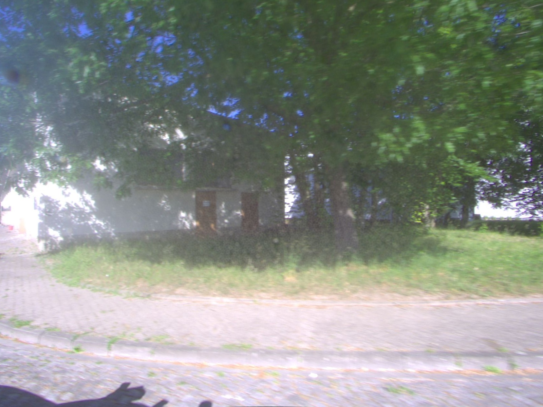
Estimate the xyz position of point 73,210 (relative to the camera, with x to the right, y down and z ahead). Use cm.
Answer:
(-623, 21, 1033)

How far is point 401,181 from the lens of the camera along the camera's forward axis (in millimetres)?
14311

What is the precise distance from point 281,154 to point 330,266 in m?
2.74

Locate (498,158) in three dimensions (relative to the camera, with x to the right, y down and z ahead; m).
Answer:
(4.51, -0.85, 6.74)

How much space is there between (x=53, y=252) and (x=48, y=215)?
1144 mm

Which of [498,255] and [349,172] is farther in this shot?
[498,255]

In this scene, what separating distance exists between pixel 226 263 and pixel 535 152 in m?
14.1

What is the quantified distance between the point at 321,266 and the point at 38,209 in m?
10.9

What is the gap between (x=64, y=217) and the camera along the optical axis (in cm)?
1019

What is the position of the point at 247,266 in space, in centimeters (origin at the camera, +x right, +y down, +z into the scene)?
(-49, 125, 682)

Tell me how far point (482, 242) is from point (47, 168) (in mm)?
12896

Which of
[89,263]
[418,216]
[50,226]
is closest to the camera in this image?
[89,263]

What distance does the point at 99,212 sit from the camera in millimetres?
10822

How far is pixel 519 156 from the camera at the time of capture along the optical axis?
20.3ft

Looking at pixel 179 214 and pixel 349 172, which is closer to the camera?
pixel 349 172

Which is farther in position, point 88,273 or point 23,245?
point 23,245

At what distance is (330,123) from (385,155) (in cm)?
88

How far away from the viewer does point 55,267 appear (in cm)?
719

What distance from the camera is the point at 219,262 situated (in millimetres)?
7201

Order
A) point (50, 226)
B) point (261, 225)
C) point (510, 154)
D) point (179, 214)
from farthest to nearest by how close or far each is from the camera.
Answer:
point (261, 225) → point (179, 214) → point (50, 226) → point (510, 154)

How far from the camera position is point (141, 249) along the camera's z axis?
784cm

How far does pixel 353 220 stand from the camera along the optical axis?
7197 mm

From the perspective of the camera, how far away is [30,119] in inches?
245
